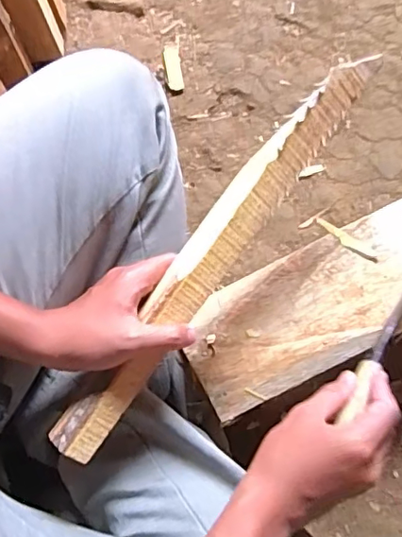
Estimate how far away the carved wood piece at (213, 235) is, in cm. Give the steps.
Endpoints: (357, 60), (61, 454)
Physical size ≈ 40.2 cm
Size in pixels = √((357 - 61)² + (454 - 60)²) = 493 px
Focal length ≈ 550 px
Distance = focal length · physical size / size in pixels = 550 · 40.2 / 493 = 44.8 cm
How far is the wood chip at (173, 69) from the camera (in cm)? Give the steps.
Endpoints: (169, 44), (177, 93)
Physical size ≈ 6.7 cm
Size in pixels = √((177 - 169)² + (93 - 44)²) = 50 px
Distance = focal length · physical size / size in pixels = 550 · 6.7 / 50 = 73.7 cm
